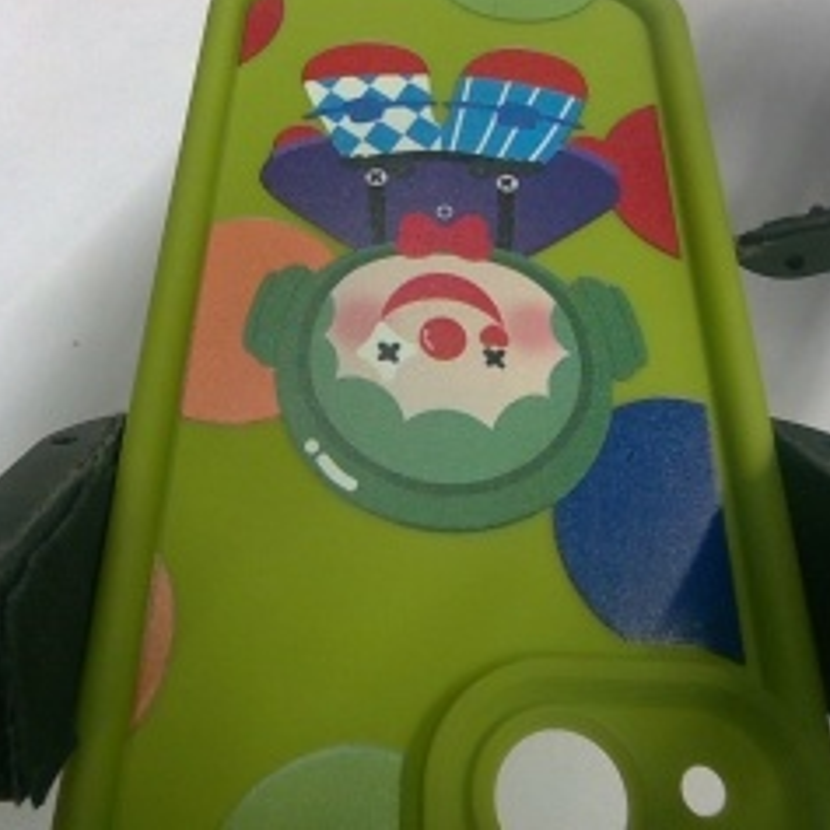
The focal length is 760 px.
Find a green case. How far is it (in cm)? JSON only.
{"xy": [453, 558], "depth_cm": 7.5}
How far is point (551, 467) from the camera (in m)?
0.079
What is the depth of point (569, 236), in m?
0.092
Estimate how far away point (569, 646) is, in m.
0.071
